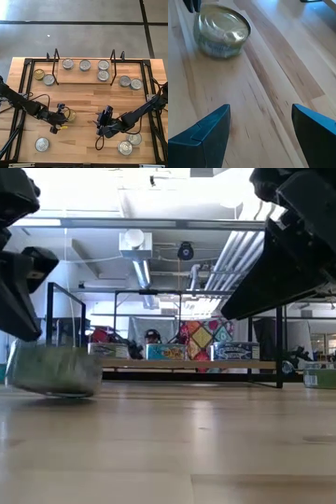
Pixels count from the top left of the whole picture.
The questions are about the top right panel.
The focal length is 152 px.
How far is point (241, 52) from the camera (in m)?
0.25
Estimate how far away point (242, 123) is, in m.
0.18
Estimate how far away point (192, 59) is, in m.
0.23
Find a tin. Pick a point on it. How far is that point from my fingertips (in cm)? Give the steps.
Where the fingertips would meet: pixel (263, 109), depth ~ 10.9 cm
Tin: pixel (221, 28), depth ~ 21.4 cm
Ahead = object depth - fingertip depth = 21.4 - 10.9 = 10.5 cm
Right of the fingertips ~ -4.9 cm
Down from the fingertips ~ -9.7 cm
Total distance = sqrt(ahead**2 + right**2 + down**2) = sqrt(10.5**2 + (-4.9)**2 + (-9.7)**2) = 15.1 cm
